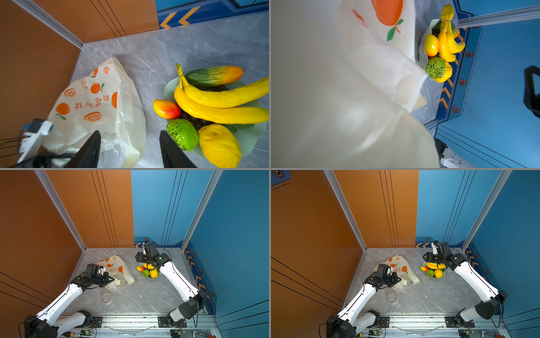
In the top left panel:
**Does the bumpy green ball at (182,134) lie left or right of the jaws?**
right

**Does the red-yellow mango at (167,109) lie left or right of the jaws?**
right

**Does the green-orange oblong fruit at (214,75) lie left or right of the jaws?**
right

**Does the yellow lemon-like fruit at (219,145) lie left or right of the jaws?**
right

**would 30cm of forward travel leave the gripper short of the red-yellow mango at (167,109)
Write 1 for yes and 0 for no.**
0

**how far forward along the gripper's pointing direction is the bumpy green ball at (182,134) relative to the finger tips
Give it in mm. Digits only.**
85

